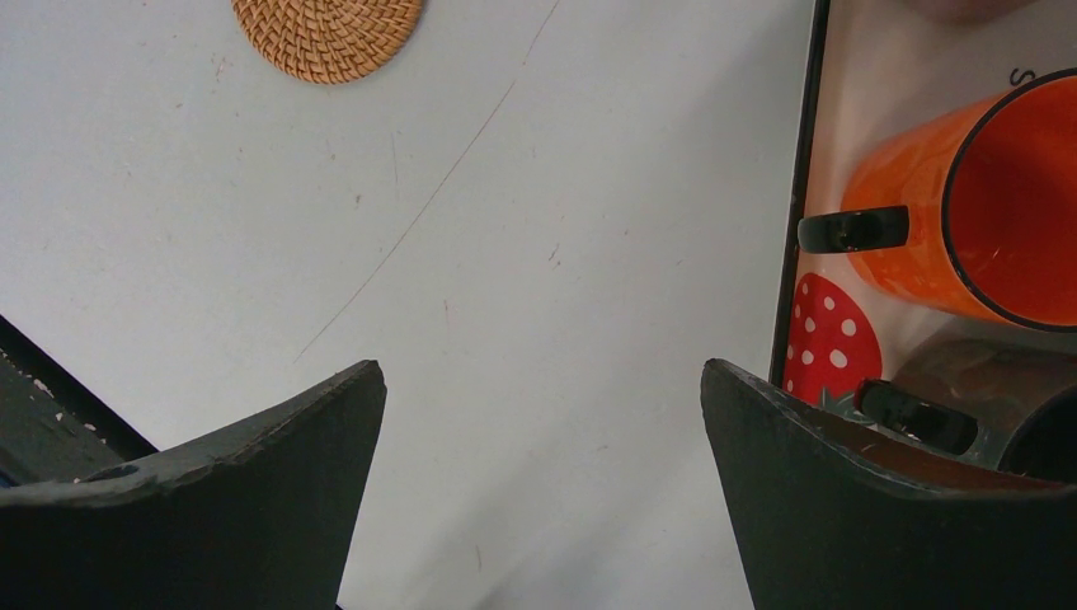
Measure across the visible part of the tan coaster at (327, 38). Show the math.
Real size: about 8.2 cm
Opposite edges: (250, 41), (405, 41)
Size in the image = 405 - 250 = 155 px
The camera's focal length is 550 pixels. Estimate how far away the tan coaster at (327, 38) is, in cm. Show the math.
Distance = focal length * real size / size in the image = 550 * 8.2 / 155 = 29.1 cm
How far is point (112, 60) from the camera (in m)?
0.285
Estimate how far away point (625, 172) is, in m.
0.273
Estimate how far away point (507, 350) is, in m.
0.287
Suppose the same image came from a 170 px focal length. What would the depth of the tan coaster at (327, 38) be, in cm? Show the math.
Distance = focal length * real size / size in the image = 170 * 8.2 / 155 = 9.0 cm
